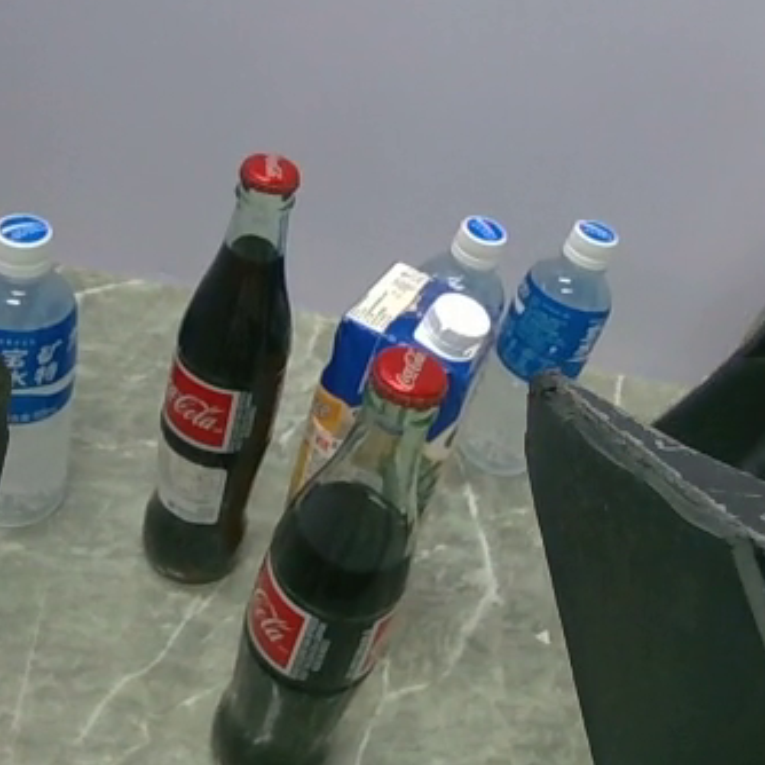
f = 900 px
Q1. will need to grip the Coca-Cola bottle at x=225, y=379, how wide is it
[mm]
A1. Something like 57 millimetres.

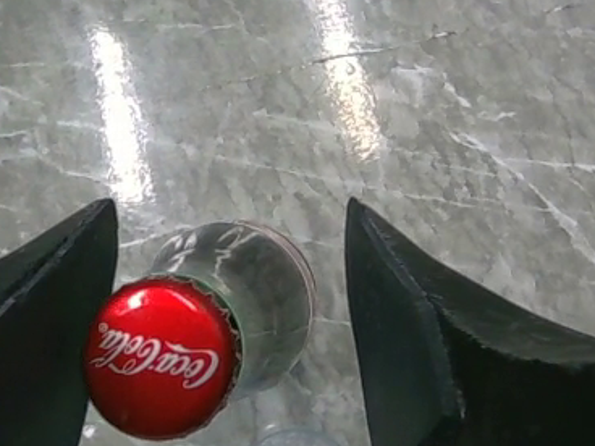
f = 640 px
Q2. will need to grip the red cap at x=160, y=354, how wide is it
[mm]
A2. Something like 25 millimetres.

